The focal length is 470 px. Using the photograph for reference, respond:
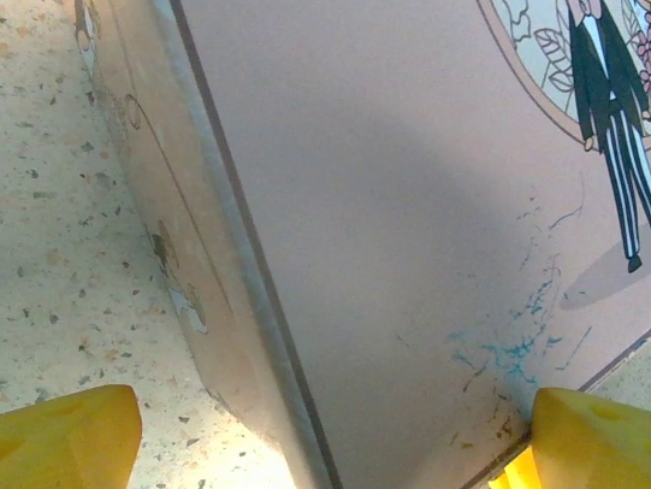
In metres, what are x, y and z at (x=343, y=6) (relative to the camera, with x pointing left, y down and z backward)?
(-0.003, -0.039, -0.076)

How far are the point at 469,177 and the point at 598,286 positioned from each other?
4.6cm

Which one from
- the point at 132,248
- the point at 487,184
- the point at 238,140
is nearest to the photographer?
the point at 238,140

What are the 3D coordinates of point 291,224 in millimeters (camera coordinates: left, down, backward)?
(5, -3, -70)

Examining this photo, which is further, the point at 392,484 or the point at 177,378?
the point at 177,378

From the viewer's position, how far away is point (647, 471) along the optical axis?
0.200ft

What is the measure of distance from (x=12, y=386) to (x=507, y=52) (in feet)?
0.475

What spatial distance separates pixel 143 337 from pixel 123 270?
0.068ft

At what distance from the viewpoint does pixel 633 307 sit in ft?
0.373

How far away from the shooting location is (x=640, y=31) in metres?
0.121

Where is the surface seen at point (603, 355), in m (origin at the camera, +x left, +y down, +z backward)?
(-0.064, 0.026, -0.107)

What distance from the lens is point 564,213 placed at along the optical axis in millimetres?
102

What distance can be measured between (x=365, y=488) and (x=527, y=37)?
0.094m

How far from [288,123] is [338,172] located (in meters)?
0.011

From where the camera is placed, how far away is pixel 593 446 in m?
0.072

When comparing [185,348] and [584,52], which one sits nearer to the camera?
[584,52]

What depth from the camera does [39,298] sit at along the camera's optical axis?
0.414 feet

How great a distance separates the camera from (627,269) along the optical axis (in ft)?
0.371

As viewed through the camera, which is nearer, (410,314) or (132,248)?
(410,314)

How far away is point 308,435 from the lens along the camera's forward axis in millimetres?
70

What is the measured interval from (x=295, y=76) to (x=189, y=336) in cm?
8.8

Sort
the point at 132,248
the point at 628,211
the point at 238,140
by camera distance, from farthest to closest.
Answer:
the point at 132,248 → the point at 628,211 → the point at 238,140

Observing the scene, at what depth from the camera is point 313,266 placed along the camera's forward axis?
0.071m
